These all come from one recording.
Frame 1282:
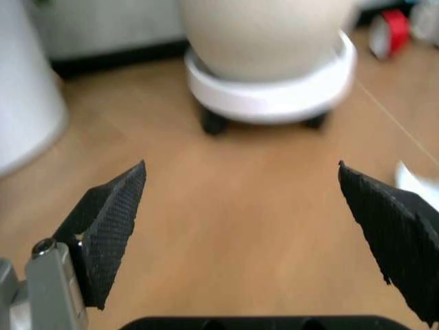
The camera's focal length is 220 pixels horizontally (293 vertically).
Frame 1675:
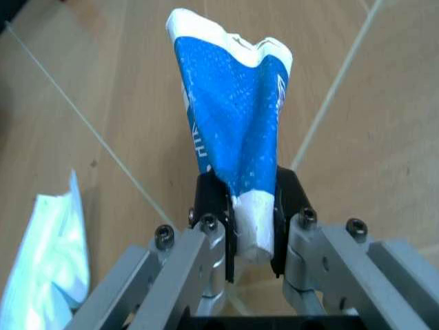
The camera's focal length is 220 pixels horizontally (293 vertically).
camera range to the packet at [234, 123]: 4.6 in.
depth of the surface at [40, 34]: 20.0 in.
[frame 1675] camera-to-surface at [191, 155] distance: 8.3 in.
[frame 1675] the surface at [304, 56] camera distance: 8.0 in.
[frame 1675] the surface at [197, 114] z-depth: 4.5 in.
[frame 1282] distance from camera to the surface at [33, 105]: 22.0 in.
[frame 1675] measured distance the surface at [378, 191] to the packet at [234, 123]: 4.0 in.
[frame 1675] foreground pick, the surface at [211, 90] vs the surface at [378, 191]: The surface at [211, 90].
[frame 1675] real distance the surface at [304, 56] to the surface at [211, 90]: 4.9 in.
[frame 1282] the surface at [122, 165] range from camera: 20.0 in.
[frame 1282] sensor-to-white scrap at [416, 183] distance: 14.6 in.
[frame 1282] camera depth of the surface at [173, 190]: 17.3 in.
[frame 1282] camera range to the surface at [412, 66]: 25.4 in.
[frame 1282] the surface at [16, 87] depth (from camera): 20.5 in.
